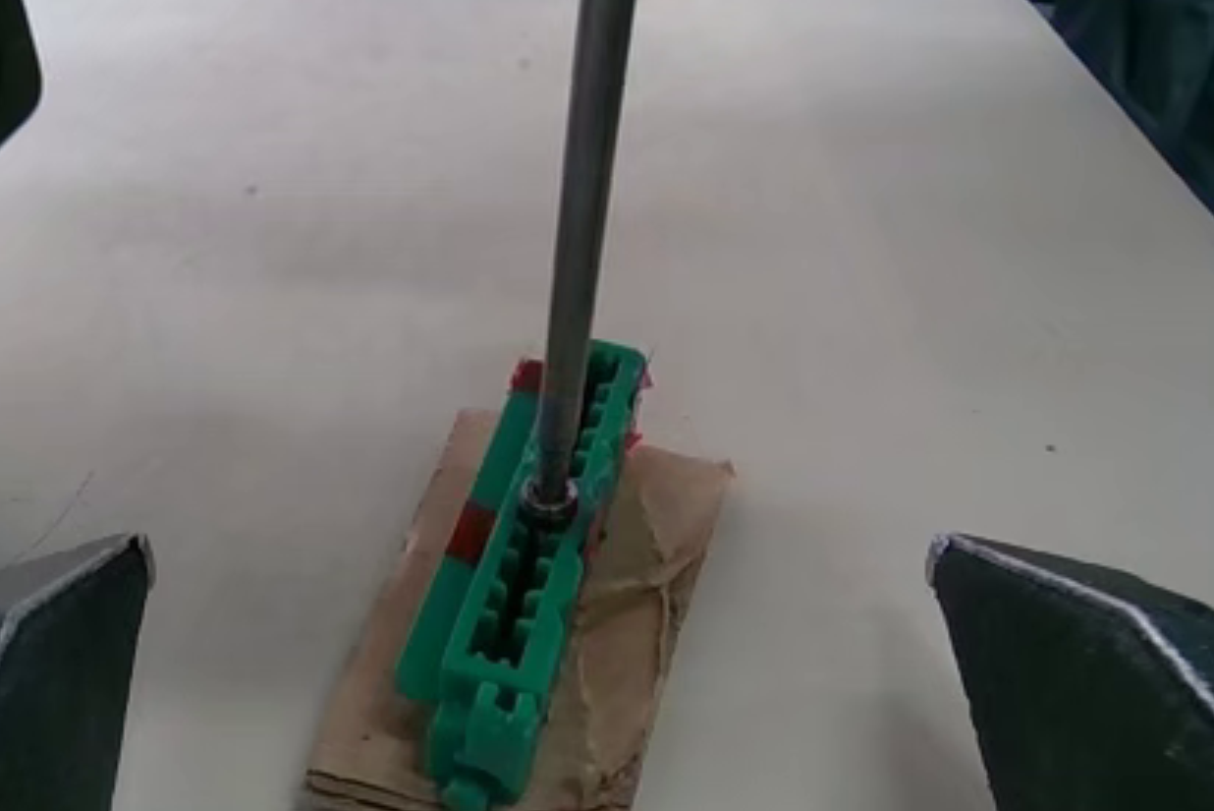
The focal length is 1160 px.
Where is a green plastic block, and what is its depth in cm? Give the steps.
Position in the image: (490, 635)
Edges: (446, 552), (579, 592)
Size in the image = √((579 - 446)² + (592 - 552)²) = 139 px
Actual size ≈ 1.2 cm
Distance from the camera = focal length · actual size / size in the image = 1160 · 1.2 / 139 = 10.0 cm
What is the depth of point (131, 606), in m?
0.096
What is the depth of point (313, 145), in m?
0.173
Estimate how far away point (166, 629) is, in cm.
10.9
